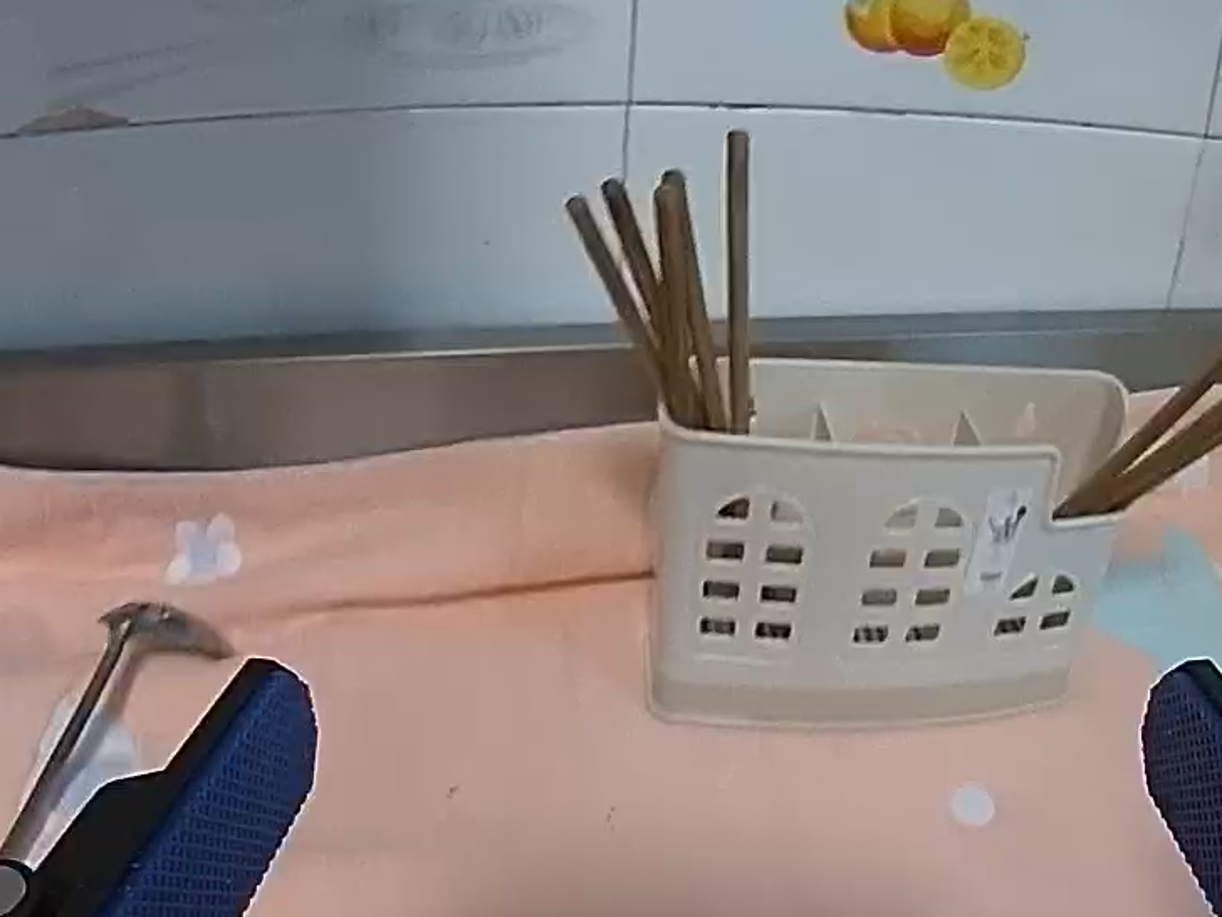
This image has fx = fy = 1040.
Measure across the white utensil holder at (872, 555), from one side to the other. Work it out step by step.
Physical size ≈ 15.6 cm
Edges: (884, 724), (892, 363)
Size in pixels = √((892 - 884)² + (724 - 363)²) = 361 px
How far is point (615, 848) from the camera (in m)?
0.36
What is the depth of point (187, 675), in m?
0.39
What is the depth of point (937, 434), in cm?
43.6
